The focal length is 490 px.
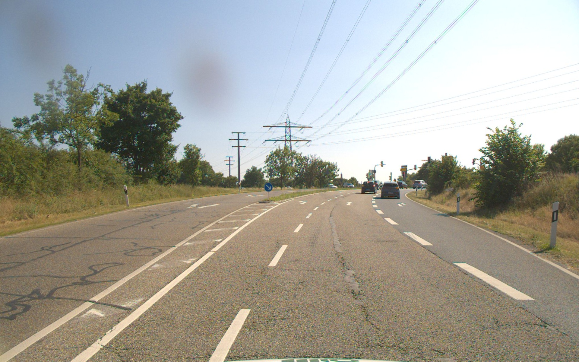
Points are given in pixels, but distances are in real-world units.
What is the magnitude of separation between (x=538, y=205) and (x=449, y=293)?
57.0ft

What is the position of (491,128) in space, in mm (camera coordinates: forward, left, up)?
(27932, -11293, 2739)

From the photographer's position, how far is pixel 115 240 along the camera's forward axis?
12.3 meters

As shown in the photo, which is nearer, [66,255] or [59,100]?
[66,255]

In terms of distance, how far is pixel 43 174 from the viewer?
2385 centimetres

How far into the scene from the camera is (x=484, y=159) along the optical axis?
2745 centimetres

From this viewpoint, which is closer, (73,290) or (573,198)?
(73,290)

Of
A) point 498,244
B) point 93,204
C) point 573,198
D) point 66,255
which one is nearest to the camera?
point 66,255

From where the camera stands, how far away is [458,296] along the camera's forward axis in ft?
21.5

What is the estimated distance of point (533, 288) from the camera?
7152 millimetres

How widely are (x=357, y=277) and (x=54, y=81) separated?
23306mm

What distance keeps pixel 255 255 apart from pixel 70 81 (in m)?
20.6

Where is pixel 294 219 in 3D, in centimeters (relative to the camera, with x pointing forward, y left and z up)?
(1984, -2, -159)

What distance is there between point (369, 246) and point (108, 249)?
602cm

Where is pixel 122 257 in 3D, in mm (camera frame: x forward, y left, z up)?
(9610, 3386, -1494)

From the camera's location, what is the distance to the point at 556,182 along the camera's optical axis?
889 inches

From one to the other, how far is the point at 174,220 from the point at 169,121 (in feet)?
70.0

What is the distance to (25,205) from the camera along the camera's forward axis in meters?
18.8

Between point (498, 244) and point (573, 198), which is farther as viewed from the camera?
point (573, 198)

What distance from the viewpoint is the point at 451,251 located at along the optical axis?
11202mm

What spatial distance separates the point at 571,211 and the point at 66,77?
24.6 meters

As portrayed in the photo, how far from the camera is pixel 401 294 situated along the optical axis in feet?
21.7

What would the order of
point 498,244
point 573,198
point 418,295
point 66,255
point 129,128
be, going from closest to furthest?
point 418,295
point 66,255
point 498,244
point 573,198
point 129,128
